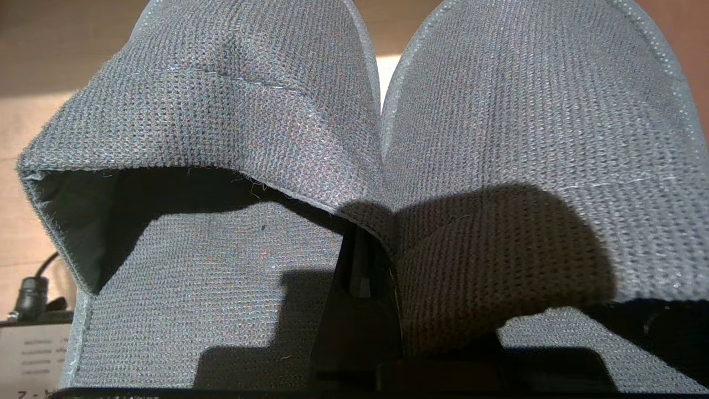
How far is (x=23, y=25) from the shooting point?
0.691m

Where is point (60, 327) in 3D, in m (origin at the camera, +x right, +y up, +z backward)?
(-0.305, -0.131, -0.364)

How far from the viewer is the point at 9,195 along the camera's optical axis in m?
0.640

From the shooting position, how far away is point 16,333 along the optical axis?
36.2cm

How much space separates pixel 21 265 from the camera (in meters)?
0.620

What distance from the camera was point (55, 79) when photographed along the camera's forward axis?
67.4 cm

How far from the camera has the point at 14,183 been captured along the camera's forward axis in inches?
25.46

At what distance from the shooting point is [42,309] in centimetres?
39.8

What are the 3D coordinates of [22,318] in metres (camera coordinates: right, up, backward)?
(-0.358, -0.127, -0.379)

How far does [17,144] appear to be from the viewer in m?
0.655

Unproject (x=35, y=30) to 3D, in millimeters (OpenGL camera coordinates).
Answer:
(-625, 329, -690)

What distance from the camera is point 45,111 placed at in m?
0.664
